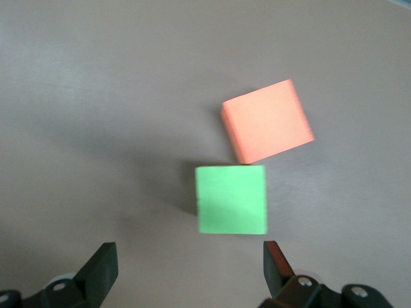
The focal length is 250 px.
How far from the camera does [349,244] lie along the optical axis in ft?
0.88

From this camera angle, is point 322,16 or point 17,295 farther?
point 322,16

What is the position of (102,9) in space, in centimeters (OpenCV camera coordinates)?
(-12.2, -16.9, 28.6)

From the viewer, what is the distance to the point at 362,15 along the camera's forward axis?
272 millimetres

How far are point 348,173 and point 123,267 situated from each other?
0.27 m

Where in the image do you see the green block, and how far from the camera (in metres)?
(231,199), 0.215 metres

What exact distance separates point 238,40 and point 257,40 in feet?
0.07

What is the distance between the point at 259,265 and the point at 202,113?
181mm

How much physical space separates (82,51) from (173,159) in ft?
0.54

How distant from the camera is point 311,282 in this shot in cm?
10.2

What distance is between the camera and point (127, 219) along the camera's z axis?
0.28 meters

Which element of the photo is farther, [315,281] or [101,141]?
[101,141]

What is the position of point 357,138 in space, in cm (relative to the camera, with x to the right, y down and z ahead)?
(16.5, -1.8, 27.0)

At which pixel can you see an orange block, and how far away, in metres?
[267, 121], 0.216 metres

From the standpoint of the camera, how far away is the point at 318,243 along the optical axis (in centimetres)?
27.0

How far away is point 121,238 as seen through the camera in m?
0.28

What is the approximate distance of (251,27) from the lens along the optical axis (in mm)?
278

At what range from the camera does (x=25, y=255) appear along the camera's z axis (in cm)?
28.5
